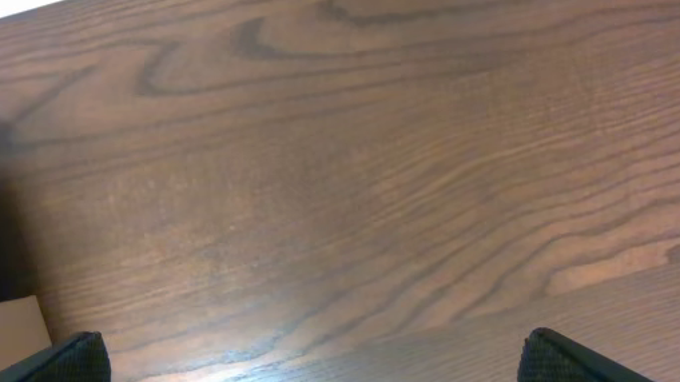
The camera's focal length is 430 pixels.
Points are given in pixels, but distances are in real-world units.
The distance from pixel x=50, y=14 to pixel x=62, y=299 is 10 inches.
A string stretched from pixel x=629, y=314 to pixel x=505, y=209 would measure 5 inches.
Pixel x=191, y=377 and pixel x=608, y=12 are 18 inches apart.
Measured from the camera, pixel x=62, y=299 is 13 inches away.
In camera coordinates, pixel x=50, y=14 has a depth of 14 inches.
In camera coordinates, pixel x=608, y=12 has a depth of 15 inches.
